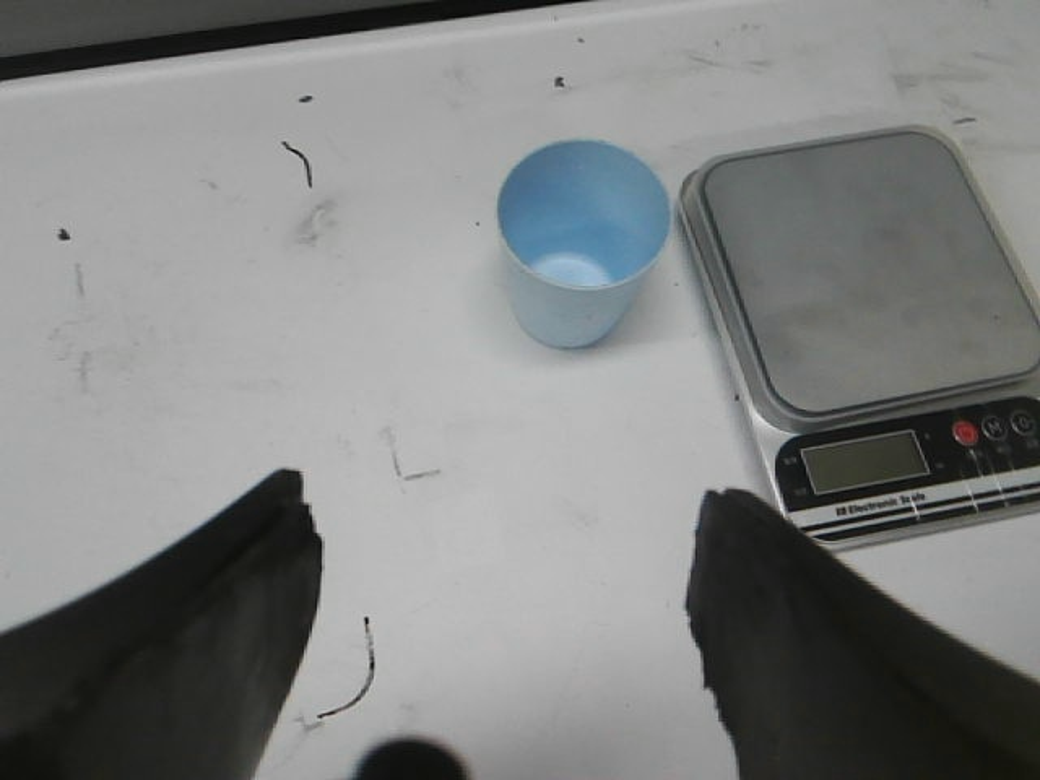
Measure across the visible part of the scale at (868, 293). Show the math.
True size ≈ 19.5 cm
Opposite edges: (828, 140), (925, 530)
Size in the image = √((925 - 828)² + (530 - 140)²) = 402 px
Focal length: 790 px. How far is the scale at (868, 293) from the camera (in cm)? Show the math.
Distance = focal length · true size / size in the image = 790 · 19.5 / 402 = 38.3 cm
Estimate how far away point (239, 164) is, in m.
0.44
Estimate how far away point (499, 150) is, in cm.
44.9
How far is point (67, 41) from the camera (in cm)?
45.3
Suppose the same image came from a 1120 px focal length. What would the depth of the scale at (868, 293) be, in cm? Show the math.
Distance = focal length · true size / size in the image = 1120 · 19.5 / 402 = 54.3 cm
